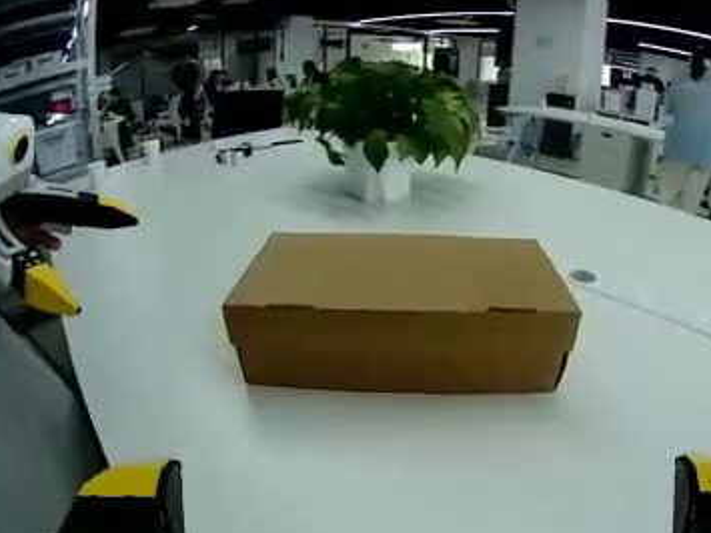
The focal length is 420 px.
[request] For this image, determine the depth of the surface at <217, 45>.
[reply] 5.968m, roughly.
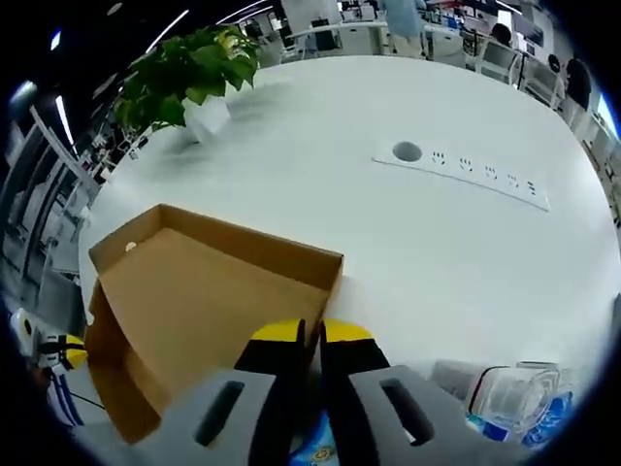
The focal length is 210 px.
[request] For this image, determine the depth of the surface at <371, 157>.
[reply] 0.251m, roughly.
